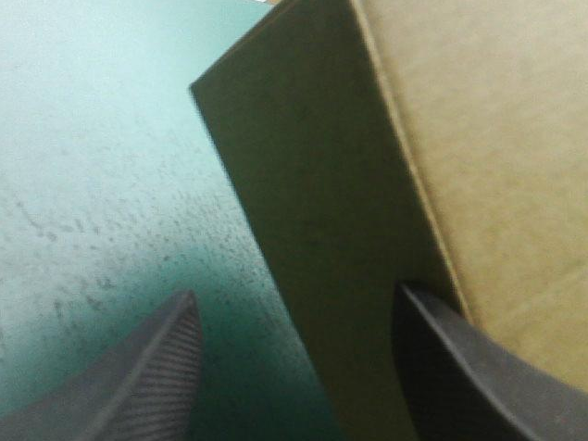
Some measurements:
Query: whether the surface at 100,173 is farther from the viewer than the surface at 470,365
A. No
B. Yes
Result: B
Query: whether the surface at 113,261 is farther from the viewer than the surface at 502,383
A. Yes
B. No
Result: A
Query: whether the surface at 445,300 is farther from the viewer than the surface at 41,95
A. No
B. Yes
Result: A
